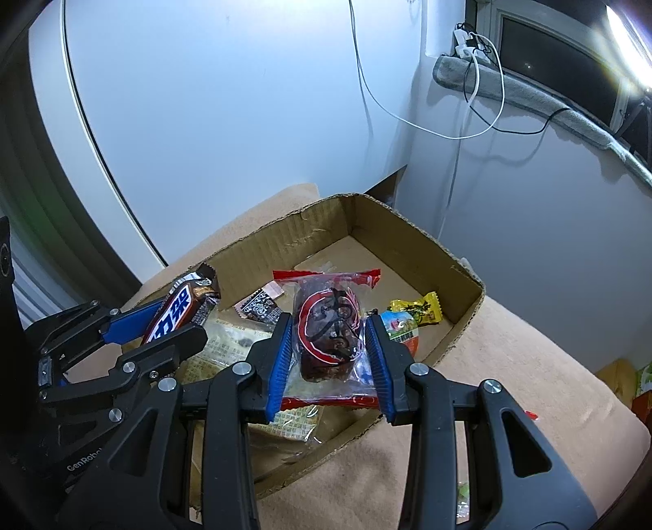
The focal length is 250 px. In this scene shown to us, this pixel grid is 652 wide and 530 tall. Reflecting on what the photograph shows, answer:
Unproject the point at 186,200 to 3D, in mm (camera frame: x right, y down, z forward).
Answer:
(-168, -68, 260)

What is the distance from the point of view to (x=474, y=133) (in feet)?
1.46

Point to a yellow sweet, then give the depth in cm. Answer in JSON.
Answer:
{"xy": [419, 312], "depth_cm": 20.2}

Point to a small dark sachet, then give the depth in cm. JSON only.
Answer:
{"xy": [261, 305], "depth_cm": 21.9}

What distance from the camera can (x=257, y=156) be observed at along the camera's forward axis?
305mm

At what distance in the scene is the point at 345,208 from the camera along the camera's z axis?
0.835 feet

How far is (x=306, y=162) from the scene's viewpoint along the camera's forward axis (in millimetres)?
375

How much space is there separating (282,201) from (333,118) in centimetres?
16.0

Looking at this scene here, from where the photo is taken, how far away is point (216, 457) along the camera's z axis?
0.132ft

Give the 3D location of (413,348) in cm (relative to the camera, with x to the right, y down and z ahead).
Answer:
(6.8, 7.2, 18.1)

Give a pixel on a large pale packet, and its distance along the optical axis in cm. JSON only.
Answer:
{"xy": [228, 347], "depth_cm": 16.7}

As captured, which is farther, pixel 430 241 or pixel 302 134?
pixel 302 134

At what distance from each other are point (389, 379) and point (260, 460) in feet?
0.47

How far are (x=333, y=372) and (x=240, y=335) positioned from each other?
0.11 meters

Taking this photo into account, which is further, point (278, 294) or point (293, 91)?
point (293, 91)

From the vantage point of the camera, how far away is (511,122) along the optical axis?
0.36 meters

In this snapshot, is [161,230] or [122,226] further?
[161,230]

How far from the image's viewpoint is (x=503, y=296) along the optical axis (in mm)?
610

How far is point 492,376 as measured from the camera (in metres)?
0.17

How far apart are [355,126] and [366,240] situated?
0.857 ft
